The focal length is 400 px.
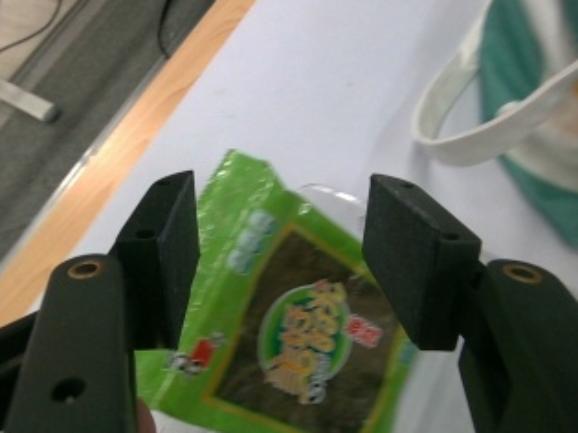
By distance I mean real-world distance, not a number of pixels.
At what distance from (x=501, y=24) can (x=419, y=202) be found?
0.276 meters

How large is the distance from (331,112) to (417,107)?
6.5 cm

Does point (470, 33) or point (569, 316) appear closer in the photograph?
point (569, 316)

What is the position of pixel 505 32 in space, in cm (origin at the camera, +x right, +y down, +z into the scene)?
(15.4, -13.2, 29.7)

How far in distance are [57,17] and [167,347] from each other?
1838 mm

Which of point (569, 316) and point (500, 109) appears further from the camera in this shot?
point (500, 109)

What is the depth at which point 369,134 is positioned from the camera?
1.013ft

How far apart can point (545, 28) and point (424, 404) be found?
244mm

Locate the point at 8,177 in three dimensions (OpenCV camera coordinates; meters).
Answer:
(-0.886, -0.125, 1.179)

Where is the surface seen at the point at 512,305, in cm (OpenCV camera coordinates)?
(3.7, 1.5, 6.9)

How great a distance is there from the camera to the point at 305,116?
32.4cm

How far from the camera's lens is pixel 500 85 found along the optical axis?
0.937ft

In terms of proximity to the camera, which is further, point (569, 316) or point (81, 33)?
point (81, 33)

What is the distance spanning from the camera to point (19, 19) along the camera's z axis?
151.0 centimetres

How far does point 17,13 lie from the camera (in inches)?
60.05

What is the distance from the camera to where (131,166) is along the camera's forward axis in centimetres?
34.6

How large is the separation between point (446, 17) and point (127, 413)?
1.266 ft

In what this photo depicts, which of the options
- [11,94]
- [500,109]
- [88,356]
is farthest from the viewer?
[11,94]

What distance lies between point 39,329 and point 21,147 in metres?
1.452

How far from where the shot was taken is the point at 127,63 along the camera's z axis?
131.4 centimetres

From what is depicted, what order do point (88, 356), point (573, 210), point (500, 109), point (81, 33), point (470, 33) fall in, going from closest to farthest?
point (88, 356), point (573, 210), point (500, 109), point (470, 33), point (81, 33)

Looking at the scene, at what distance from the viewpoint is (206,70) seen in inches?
14.19

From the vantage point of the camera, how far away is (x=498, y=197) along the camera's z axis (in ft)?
0.904
